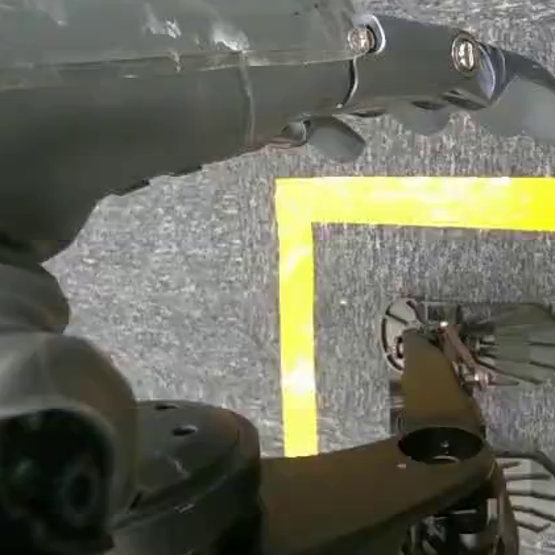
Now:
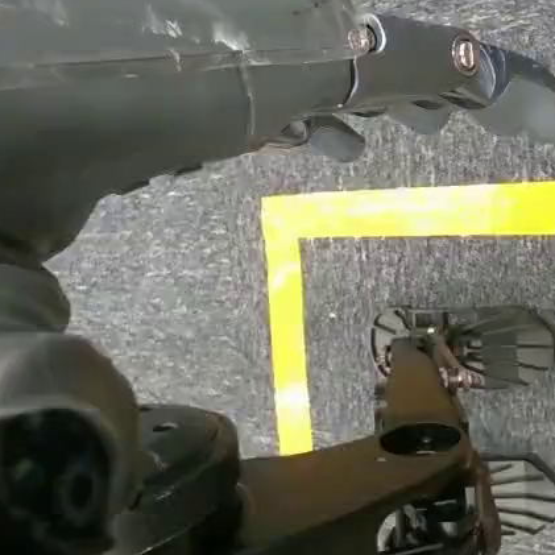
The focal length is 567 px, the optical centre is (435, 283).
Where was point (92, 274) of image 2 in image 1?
[101, 248]
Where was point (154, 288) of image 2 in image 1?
[163, 265]
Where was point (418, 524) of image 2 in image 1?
[436, 532]
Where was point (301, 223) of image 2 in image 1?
[315, 207]
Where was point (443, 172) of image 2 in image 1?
[464, 162]
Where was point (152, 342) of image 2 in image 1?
[159, 319]
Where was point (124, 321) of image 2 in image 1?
[131, 296]
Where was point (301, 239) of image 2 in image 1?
[314, 223]
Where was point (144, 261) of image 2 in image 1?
[154, 237]
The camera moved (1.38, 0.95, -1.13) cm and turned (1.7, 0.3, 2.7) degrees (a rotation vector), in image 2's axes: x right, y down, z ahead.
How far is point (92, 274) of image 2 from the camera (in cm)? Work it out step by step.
Match in image 1: (101, 248)
Lens distortion: small
Without the rotation = (101, 248) rotated by (-1.7, -0.3, -2.7) degrees = (96, 281)
Parallax in y = 281 - 274 = 7 px, too small to triangulate
Depth by eye ≈ 93.8 cm
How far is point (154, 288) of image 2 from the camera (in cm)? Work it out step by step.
Match in image 1: (163, 265)
Lens distortion: small
Without the rotation = (163, 265) rotated by (-1.7, -0.3, -2.7) degrees = (159, 295)
Parallax in y = 295 - 288 = 7 px, too small to triangulate
Depth by eye ≈ 88.2 cm
